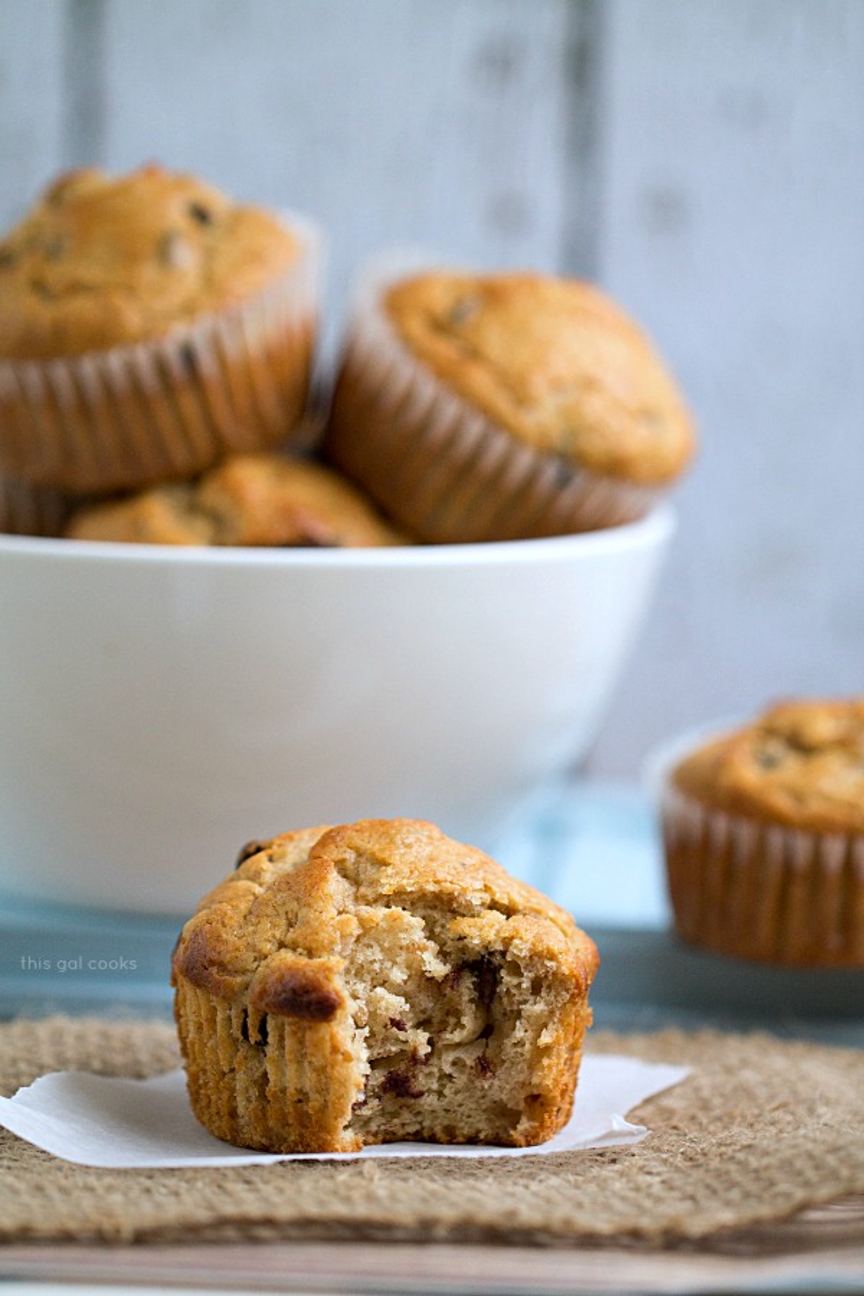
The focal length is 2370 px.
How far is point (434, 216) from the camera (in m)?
0.69
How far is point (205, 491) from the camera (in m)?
0.51
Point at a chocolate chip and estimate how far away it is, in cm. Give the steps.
Pixel: (301, 995)
Edges: (264, 991), (342, 1002)
Apparent size = sqrt((342 - 264)^2 + (1002 - 991)^2) = 79 px
True size: about 1.2 cm
Depth = focal length * true size / apparent size = 2370 * 1.2 / 79 = 36.0 cm
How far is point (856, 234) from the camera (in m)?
0.69
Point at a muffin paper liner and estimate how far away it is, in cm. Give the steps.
Pixel: (452, 451)
Edges: (340, 379), (619, 523)
Apparent size = sqrt((619 - 340)^2 + (523 - 379)^2) = 314 px
True size: about 6.8 cm
Depth = focal length * true size / apparent size = 2370 * 6.8 / 314 = 51.3 cm
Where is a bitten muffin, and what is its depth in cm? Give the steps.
Pixel: (380, 995)
Edges: (176, 987), (588, 1007)
Apparent size = sqrt((588 - 176)^2 + (1007 - 987)^2) = 412 px
True size: about 6.7 cm
Depth = focal length * true size / apparent size = 2370 * 6.7 / 412 = 38.5 cm
